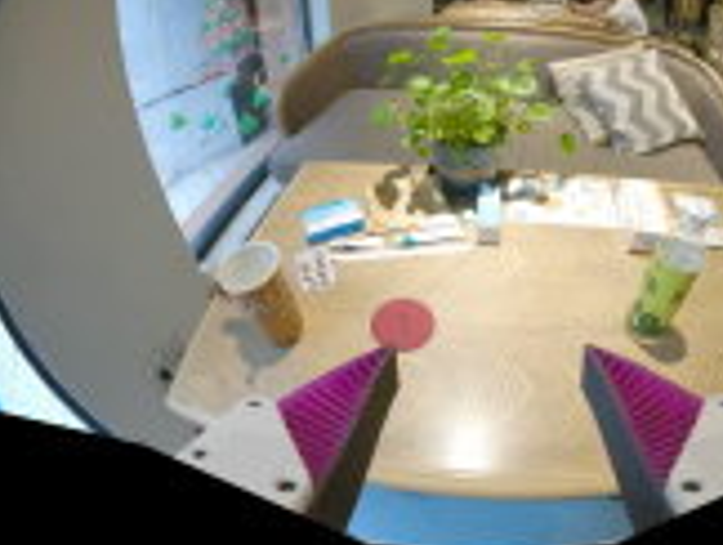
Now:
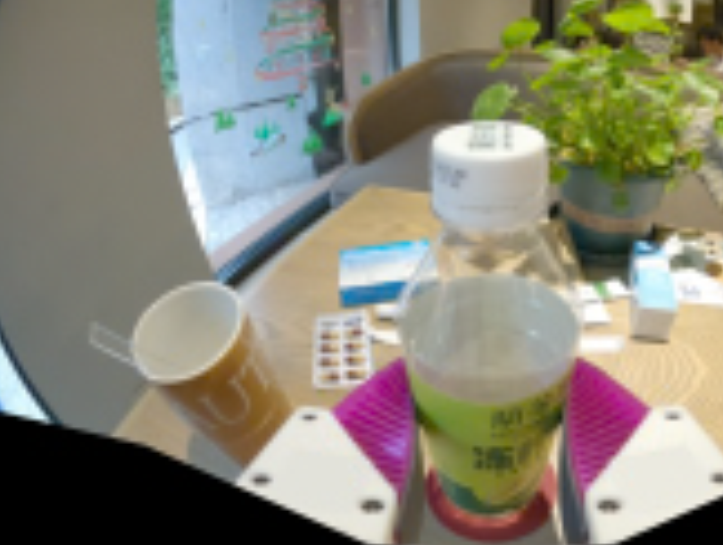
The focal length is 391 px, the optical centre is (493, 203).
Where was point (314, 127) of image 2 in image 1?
[246, 109]
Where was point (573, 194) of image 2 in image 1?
[439, 160]
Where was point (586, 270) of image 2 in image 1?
[453, 204]
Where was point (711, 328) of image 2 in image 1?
[531, 236]
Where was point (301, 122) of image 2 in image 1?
[236, 107]
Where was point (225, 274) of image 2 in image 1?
[196, 246]
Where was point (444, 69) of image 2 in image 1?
[351, 43]
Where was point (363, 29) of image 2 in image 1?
[279, 14]
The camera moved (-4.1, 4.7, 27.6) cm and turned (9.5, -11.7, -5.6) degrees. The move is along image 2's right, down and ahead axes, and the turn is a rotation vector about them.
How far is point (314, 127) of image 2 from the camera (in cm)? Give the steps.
In image 1: (246, 109)
Lens distortion: too large to triangulate
Estimated depth ≈ 129.5 cm
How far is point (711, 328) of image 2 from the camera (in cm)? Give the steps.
In image 1: (531, 236)
Lens distortion: too large to triangulate
Estimated depth ≈ 34.4 cm
